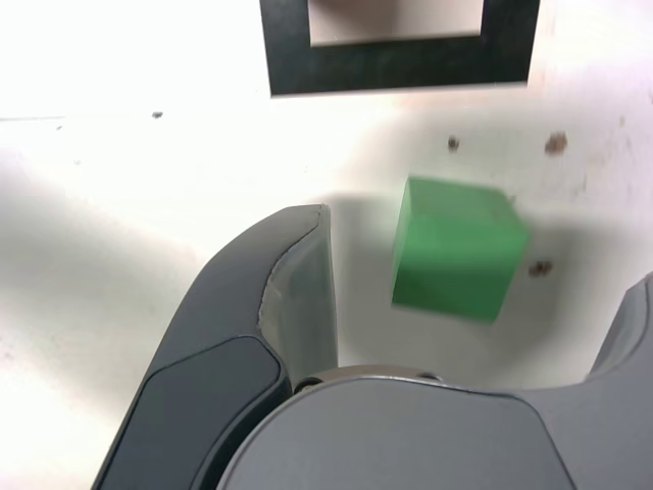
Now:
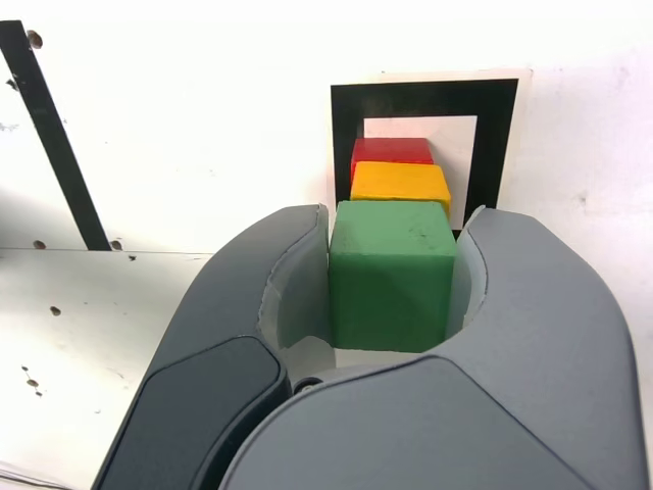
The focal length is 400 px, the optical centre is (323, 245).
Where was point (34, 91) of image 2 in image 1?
out of view
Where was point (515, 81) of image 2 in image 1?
out of view
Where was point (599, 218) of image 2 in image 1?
out of view
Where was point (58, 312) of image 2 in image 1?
out of view
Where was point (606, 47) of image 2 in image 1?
out of view
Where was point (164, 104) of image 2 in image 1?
out of view
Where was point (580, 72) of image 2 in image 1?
out of view
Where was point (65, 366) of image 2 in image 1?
out of view
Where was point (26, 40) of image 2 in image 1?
out of view
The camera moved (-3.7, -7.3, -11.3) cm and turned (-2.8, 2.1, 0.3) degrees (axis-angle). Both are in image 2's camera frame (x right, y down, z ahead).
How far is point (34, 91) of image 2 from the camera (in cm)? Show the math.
In image 1: out of view, so can't triangulate
Depth by eye ≈ 24.0 cm
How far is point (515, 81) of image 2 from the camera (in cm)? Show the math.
In image 1: out of view, so can't triangulate
Depth by eye ≈ 20.5 cm
